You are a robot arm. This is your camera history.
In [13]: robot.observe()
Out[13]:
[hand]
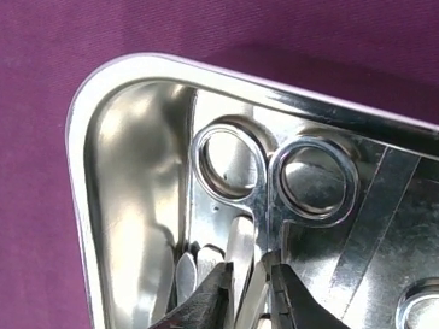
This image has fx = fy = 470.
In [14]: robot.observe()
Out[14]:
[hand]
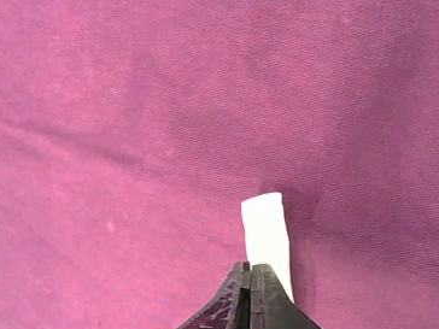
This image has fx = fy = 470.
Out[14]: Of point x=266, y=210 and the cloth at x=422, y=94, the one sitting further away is point x=266, y=210.
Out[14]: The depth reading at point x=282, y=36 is 14 centimeters.
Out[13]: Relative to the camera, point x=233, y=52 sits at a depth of 13 centimeters.
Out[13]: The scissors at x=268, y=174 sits 14 centimeters from the camera.
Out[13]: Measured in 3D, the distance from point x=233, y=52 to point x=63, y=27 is 6 centimeters.
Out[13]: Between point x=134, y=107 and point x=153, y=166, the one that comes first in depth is point x=134, y=107.
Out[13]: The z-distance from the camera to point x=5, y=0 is 16 centimeters.
